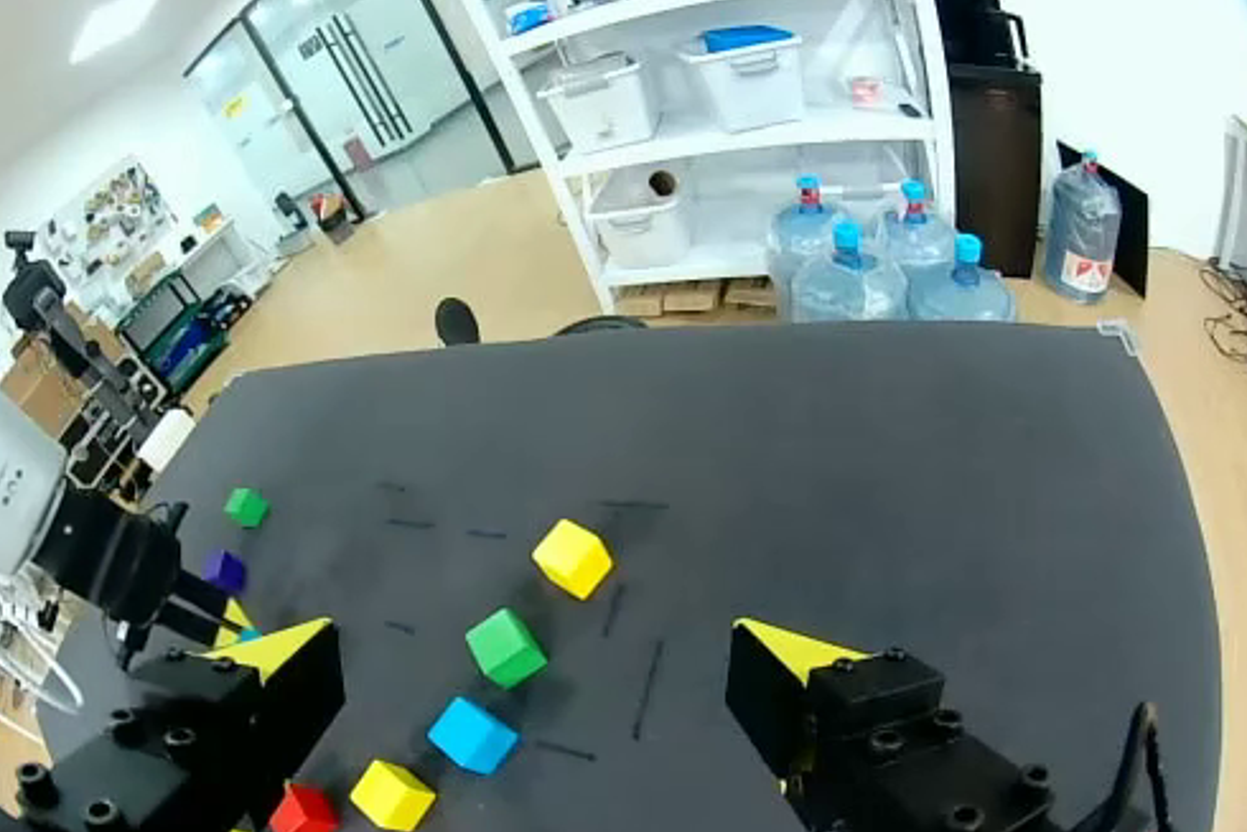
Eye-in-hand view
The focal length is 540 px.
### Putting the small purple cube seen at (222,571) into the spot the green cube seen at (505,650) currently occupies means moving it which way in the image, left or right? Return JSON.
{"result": "right"}

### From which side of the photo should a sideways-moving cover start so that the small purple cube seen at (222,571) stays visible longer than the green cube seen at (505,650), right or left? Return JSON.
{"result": "right"}

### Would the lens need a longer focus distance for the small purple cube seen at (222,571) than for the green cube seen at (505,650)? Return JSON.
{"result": "yes"}

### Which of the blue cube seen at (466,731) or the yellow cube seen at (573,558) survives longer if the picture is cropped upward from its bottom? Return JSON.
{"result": "the yellow cube"}

